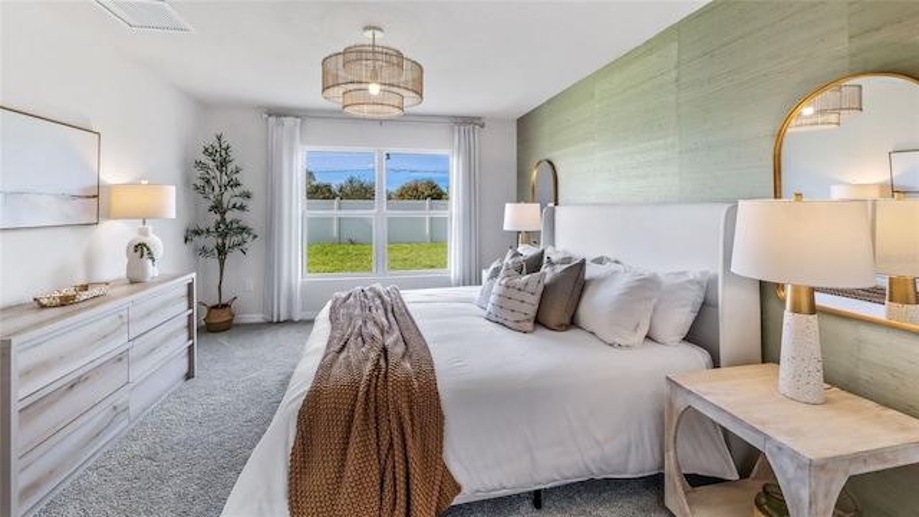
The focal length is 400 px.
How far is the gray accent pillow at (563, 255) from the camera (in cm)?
324.8
